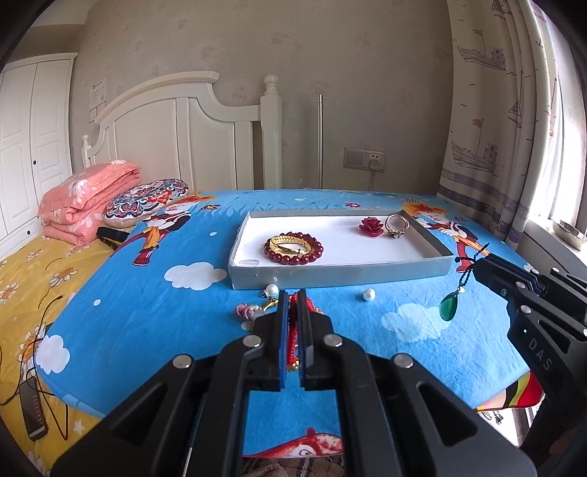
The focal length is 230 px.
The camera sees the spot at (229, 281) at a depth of 27.0 centimetres.
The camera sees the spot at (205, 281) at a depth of 26.9 centimetres.
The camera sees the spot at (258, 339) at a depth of 7.0 centimetres.
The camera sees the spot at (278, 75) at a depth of 78.1 centimetres.
